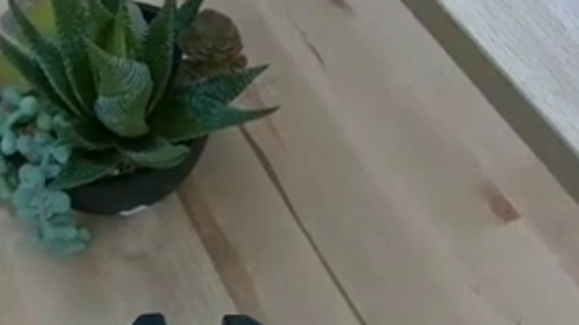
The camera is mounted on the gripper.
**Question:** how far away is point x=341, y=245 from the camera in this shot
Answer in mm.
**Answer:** 312 millimetres

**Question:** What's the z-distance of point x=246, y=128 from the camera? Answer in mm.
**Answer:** 345 millimetres

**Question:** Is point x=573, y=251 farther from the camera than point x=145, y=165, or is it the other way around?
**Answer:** point x=573, y=251

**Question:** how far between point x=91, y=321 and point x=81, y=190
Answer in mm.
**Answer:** 66 millimetres

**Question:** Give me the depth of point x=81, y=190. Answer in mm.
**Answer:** 264 millimetres

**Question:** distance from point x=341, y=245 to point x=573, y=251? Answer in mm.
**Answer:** 97 millimetres

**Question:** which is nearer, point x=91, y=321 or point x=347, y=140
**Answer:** point x=91, y=321

